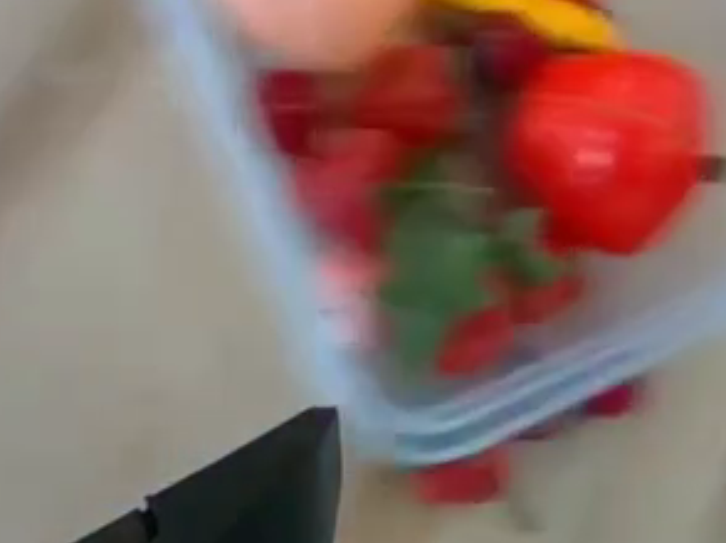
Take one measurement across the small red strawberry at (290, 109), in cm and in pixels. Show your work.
Physical size ≈ 2.3 cm
Edges: (290, 70), (290, 156)
Size in the image = 156 − 70 = 86 px
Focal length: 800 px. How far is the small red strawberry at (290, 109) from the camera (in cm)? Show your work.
Distance = focal length × physical size ÷ size in the image = 800 × 2.3 ÷ 86 = 21.4 cm
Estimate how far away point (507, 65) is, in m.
0.229
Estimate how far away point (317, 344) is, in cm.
16.6
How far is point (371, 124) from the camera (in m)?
0.219
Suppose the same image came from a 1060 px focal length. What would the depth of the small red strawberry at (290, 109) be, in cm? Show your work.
Distance = focal length × physical size ÷ size in the image = 1060 × 2.3 ÷ 86 = 28.3 cm
